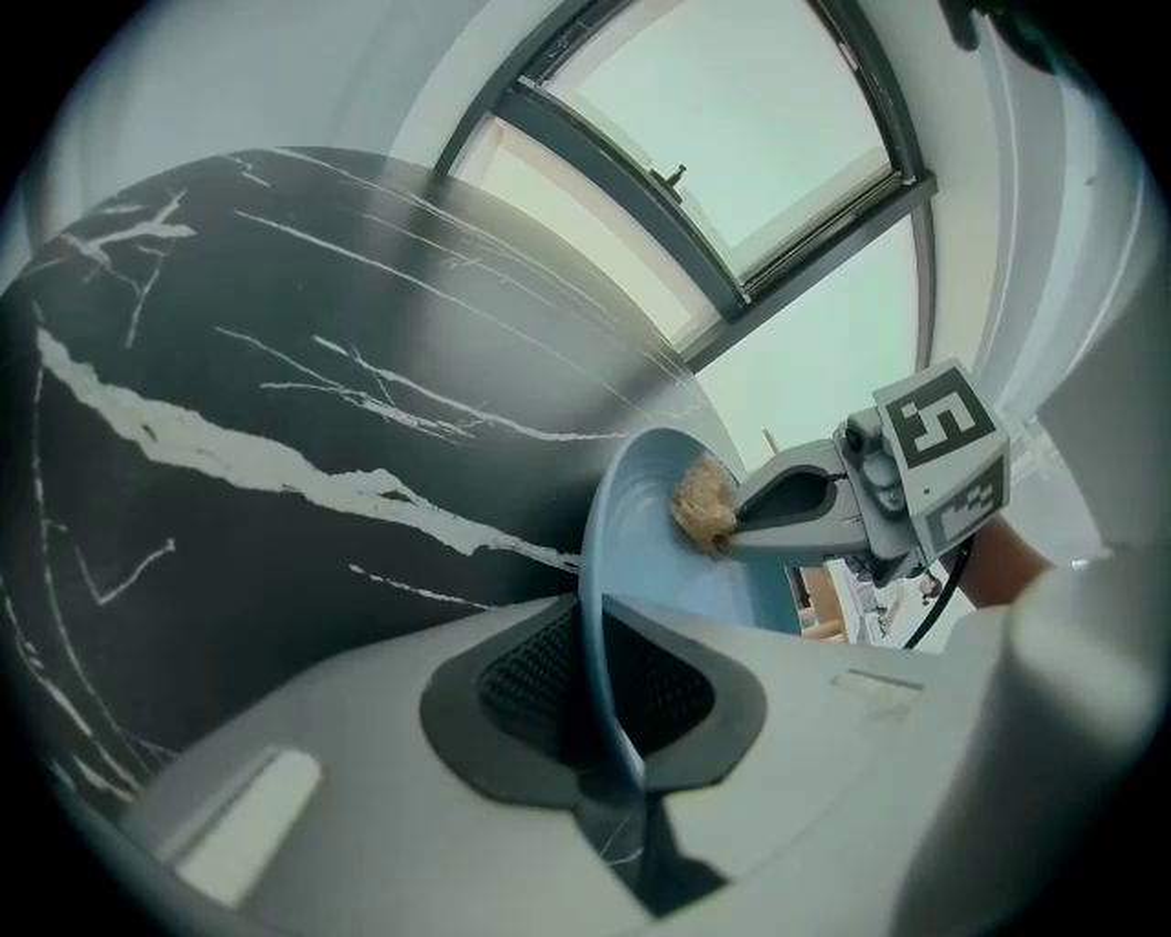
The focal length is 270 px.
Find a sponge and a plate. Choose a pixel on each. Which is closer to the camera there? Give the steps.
Sponge: at (701, 504), depth ≈ 18.0 cm
Plate: at (632, 531), depth ≈ 14.9 cm
Depths: 14.9 < 18.0
Closer: plate
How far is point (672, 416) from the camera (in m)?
0.308
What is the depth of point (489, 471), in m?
0.119
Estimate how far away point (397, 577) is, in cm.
7.5
